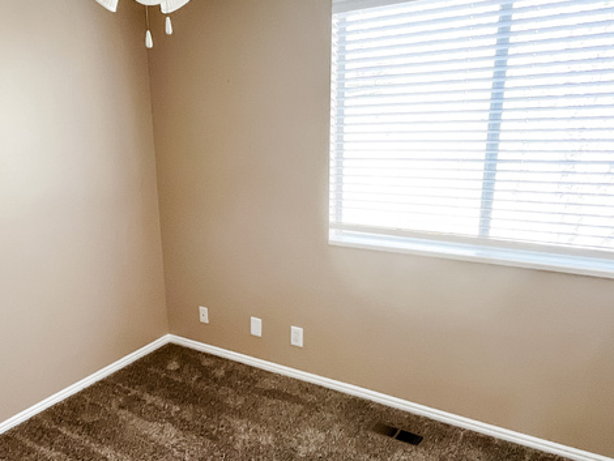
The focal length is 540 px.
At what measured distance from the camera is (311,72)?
2.84 m

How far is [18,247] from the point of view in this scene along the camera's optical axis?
2532mm

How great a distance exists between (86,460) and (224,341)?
1.27 meters

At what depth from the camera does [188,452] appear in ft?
8.12

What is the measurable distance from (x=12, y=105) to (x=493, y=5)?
84.0 inches

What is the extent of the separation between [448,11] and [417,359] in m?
1.61

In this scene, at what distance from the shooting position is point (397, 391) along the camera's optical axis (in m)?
2.99

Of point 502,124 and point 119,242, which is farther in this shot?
point 119,242

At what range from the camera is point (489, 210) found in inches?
104

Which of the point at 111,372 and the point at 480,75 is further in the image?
the point at 111,372

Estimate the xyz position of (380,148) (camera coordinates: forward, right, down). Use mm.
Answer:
(2816, 315, -383)

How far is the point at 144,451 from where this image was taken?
8.06 feet

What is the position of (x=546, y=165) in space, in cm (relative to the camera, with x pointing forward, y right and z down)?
(249, 91, -24)

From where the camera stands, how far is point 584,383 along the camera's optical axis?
257 cm

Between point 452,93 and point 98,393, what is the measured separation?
7.85ft

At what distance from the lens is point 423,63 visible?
2641 millimetres

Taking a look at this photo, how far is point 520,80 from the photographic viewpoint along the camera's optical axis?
2.46 metres

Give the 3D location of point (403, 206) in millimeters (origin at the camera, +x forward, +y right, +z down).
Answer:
(2835, 425, -99)

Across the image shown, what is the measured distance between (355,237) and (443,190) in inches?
19.3

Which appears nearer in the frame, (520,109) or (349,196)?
(520,109)

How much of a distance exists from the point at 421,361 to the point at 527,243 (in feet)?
2.48
